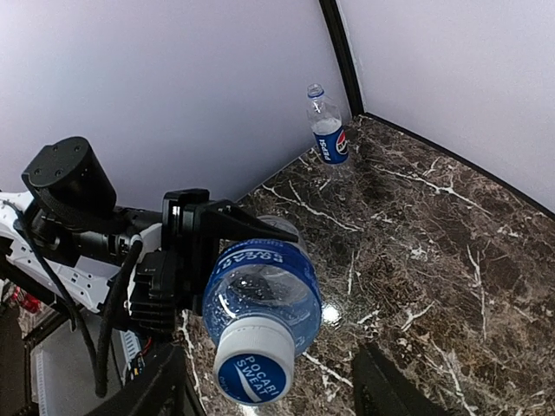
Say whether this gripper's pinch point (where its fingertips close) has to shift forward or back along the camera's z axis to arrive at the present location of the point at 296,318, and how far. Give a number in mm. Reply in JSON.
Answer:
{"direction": "forward", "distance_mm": 42}

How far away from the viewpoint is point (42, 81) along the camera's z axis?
418 millimetres

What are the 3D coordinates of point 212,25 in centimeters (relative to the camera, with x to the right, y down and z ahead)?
(-11.9, -38.1, 53.1)

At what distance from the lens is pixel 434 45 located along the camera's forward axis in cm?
45.8

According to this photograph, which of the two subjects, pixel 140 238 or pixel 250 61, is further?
pixel 250 61

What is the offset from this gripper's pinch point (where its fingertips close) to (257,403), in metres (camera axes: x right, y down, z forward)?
(-0.005, 0.021, 0.001)

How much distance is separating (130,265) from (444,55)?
0.61 meters

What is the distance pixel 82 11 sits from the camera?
39.1cm

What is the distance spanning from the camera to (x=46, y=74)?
1.366 ft

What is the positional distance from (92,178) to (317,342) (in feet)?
1.31

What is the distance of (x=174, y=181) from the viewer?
0.68 meters

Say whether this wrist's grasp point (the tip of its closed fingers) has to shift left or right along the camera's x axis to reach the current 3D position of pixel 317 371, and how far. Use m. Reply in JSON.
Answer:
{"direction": "right", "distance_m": 0.074}

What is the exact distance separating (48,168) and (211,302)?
163mm

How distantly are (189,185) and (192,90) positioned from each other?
0.753 feet

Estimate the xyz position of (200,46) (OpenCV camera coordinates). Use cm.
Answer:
(-14.3, -33.8, 54.5)

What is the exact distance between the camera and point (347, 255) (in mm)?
524

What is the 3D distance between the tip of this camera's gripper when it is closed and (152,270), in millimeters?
87

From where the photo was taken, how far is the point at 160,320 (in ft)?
0.46

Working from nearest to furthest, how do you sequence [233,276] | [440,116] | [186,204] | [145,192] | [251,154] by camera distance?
[233,276] → [186,204] → [440,116] → [145,192] → [251,154]

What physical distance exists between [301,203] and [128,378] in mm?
534

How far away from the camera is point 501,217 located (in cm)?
43.8

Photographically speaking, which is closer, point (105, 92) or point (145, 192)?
point (105, 92)

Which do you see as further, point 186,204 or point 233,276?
point 186,204

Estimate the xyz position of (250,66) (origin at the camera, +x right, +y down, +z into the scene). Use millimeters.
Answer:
(-43, -322, 621)

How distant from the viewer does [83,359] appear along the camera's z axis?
0.57 metres

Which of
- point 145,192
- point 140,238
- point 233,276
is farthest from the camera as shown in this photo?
point 145,192

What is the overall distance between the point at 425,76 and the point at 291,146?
1.306 ft
